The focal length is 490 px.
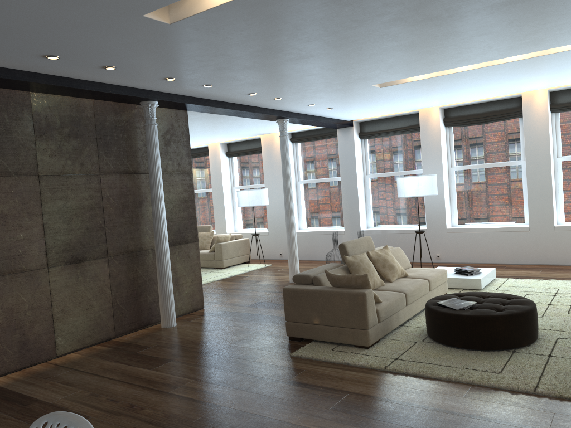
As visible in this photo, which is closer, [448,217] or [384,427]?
[384,427]

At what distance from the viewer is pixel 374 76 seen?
20.6 feet

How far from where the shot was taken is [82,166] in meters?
5.75

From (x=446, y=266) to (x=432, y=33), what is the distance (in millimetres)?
5586

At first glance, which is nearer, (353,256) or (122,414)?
(122,414)

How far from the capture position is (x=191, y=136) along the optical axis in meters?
10.8

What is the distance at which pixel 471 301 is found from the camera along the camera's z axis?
4938 mm

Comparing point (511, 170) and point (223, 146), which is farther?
point (223, 146)

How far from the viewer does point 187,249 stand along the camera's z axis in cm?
705

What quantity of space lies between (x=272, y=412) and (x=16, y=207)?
3.43m

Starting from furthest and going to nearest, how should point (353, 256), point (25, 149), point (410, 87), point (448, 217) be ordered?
point (448, 217)
point (410, 87)
point (353, 256)
point (25, 149)

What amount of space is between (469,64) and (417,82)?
911 millimetres

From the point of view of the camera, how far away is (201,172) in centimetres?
1366

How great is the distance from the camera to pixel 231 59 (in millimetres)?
4984

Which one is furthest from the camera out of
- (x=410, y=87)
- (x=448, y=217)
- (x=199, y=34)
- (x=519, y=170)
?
(x=448, y=217)

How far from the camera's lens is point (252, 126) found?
1000 centimetres

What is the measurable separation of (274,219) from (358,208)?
7.43ft

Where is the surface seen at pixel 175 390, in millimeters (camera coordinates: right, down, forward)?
(-939, 1513, 4239)

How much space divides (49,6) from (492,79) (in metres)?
5.95

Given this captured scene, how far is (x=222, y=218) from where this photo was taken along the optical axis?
1285 centimetres

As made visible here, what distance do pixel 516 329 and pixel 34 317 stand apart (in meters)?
4.82

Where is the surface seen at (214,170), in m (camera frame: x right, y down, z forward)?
(-1.85, -1.14, 12.86)

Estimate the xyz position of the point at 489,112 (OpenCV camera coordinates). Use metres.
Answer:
(3.78, -1.88, 9.16)
